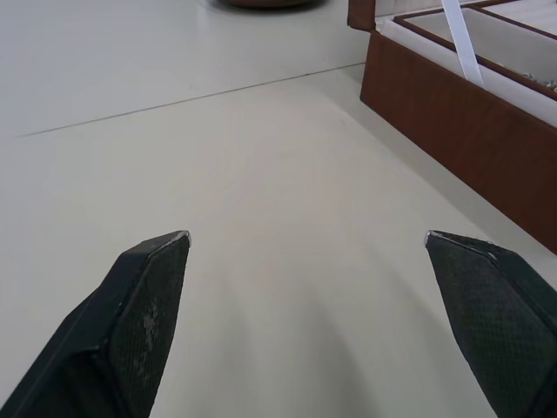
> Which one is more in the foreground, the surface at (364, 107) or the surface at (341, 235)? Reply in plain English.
The surface at (341, 235) is the nearer one.
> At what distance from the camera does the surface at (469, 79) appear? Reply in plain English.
The camera is 0.184 m from the surface at (469, 79).
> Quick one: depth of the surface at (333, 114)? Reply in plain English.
The surface at (333, 114) sits about 0.272 m away.
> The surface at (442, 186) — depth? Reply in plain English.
0.207 m from the camera.
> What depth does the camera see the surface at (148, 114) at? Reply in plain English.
0.270 m, roughly.
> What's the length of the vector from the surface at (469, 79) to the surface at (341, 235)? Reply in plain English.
Best guess: 0.110 m.
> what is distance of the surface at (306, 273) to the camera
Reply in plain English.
It's roughly 0.160 m from the lens.
